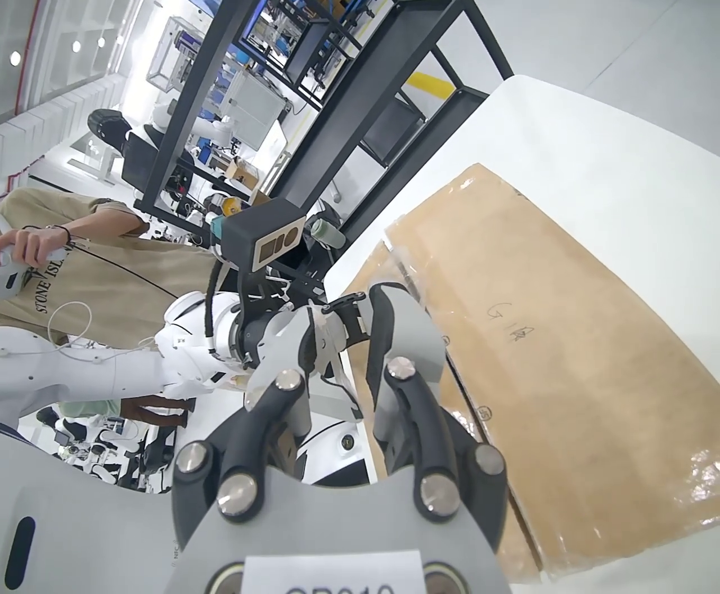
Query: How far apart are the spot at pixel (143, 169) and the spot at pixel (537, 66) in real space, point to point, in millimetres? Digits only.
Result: 1896
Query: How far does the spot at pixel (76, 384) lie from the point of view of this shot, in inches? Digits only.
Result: 15.4
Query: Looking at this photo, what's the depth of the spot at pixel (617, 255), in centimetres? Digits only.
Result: 28.6
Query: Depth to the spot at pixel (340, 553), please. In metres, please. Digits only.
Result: 0.049
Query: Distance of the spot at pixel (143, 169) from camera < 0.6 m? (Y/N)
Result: N
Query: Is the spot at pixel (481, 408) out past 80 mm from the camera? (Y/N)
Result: Y
